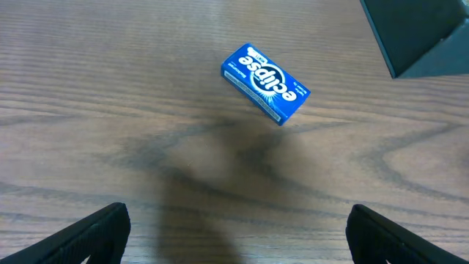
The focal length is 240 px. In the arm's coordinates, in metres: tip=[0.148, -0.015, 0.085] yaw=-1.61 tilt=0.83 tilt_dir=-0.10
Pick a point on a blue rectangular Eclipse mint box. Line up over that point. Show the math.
Blue rectangular Eclipse mint box: pixel (269, 86)
Going straight down, the gripper lands at: (226, 221)
Offset right in the picture ≈ 0.034 m
Offset up in the picture ≈ 0.110 m
Picture right, in the arm's axes = (cos(yaw), sin(yaw)) = (cos(-1.61), sin(-1.61)) = (-0.039, -0.999)
Picture up, in the arm's axes = (-sin(yaw), cos(yaw)) = (0.999, -0.039)
Move = offset right × picture right + offset up × picture up = 0.034 × (-0.039, -0.999) + 0.110 × (0.999, -0.039) = (0.109, -0.038) m
Target = tip + move = (0.148, -0.015) + (0.109, -0.038) = (0.257, -0.053) m
Length of the move = √(0.109² + (-0.038)²) = 0.115 m
Lined up before the move (within 0.02 m)? 0.115 ≥ 0.02, so no
